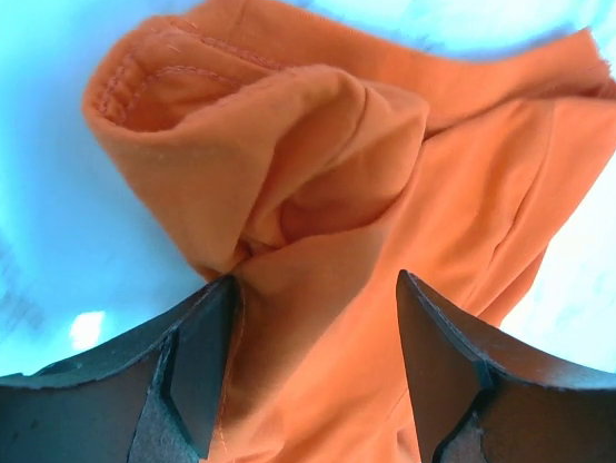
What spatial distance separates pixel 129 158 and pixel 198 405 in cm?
6.3

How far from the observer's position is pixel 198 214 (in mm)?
124

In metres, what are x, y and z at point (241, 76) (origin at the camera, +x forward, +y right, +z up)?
(0.118, -0.018, 0.042)

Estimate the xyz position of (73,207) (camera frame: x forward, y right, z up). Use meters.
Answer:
(0.116, -0.062, 0.006)

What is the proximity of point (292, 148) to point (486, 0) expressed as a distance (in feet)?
0.329

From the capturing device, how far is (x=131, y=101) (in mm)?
110

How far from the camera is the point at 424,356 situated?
4.29 inches

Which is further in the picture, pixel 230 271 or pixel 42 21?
pixel 230 271

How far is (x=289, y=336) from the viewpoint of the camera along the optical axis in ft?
0.476

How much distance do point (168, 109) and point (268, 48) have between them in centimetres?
3.3

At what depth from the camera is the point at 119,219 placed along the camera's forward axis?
0.408ft

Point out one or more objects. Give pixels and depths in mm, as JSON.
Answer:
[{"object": "orange shirt", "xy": [323, 148], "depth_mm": 130}]

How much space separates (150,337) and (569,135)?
21.3 centimetres

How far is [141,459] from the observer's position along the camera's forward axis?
0.073 m

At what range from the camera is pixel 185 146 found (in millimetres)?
111

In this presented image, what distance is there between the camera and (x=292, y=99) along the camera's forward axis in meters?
0.119

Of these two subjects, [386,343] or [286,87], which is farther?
[386,343]

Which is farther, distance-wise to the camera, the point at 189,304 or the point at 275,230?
the point at 275,230
